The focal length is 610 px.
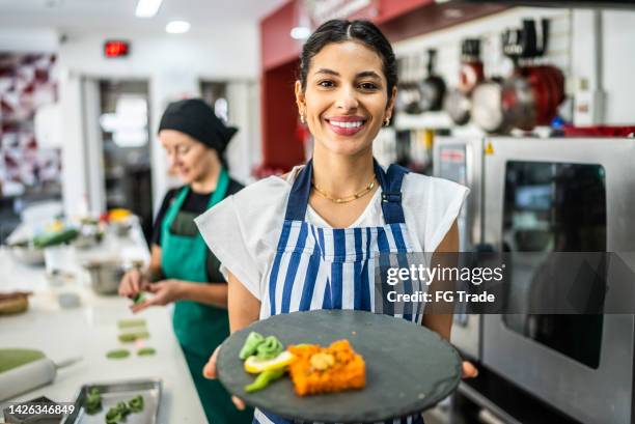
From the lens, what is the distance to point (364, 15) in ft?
12.0

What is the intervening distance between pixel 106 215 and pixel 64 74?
9.00 feet

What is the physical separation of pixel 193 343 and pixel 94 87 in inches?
226

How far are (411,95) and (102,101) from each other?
4339 millimetres

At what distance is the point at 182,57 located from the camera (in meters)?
7.00

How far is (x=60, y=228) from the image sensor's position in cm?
358

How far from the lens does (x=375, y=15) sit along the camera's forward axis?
3.52 m

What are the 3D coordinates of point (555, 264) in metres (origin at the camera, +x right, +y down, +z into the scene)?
(0.68, 0.15, 1.76)

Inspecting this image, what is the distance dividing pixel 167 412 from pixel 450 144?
132 centimetres

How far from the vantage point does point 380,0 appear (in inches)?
137

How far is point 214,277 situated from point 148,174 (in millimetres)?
5667

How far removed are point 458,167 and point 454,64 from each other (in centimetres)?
216

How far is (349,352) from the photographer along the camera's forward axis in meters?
0.92

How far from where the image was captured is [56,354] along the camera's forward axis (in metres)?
1.91

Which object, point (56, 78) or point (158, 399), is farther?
point (56, 78)

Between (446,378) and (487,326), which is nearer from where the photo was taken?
(446,378)

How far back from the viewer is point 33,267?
3.14 m

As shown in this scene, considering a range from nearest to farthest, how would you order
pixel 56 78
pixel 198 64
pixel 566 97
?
pixel 566 97 < pixel 198 64 < pixel 56 78

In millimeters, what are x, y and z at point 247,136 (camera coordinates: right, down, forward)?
(-871, -942, 7641)

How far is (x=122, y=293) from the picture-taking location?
198cm

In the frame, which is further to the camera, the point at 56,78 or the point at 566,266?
the point at 56,78

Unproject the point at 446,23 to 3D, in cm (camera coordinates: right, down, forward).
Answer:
(78, -114, 372)

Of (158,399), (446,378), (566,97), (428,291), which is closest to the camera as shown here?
(446,378)
